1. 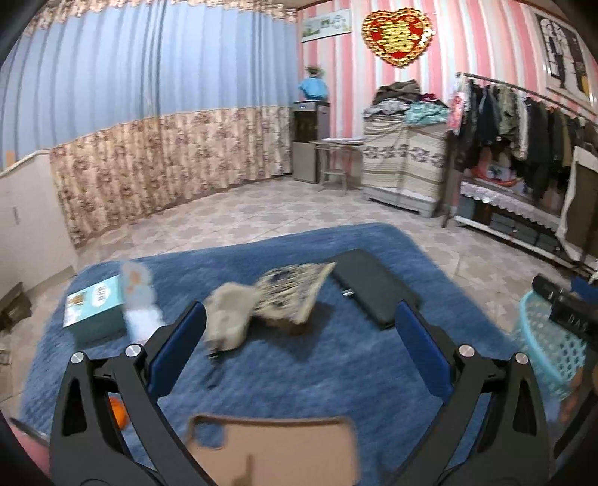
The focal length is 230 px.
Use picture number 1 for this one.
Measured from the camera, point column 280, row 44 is 2229 mm away.
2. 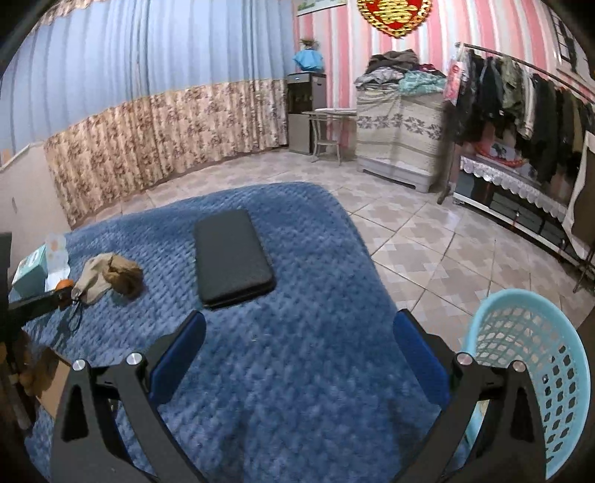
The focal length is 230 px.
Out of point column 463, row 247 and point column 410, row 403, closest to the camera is point column 410, row 403.
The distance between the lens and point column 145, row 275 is 244 mm.
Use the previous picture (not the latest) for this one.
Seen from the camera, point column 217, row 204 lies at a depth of 2214 mm.
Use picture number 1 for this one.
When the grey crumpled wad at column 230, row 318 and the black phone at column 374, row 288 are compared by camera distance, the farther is the black phone.
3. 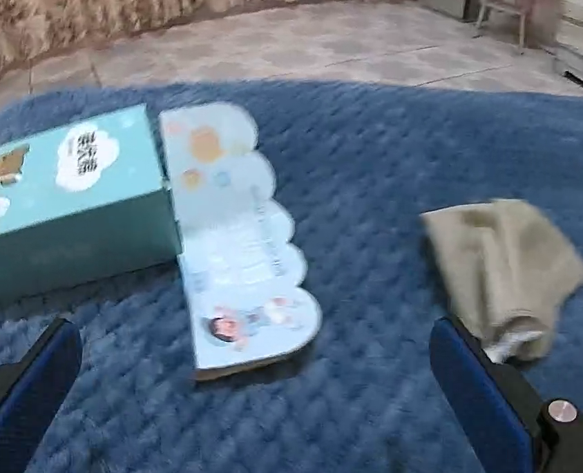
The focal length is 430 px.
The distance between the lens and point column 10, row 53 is 1649 mm.
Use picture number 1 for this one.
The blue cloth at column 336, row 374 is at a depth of 213 mm.
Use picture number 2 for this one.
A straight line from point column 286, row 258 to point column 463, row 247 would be 1277 mm long.
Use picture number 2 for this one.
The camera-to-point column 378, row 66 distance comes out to 1403 mm.
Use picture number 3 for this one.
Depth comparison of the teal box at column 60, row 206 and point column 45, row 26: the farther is point column 45, row 26.
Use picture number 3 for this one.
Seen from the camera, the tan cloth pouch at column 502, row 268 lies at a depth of 162 mm.
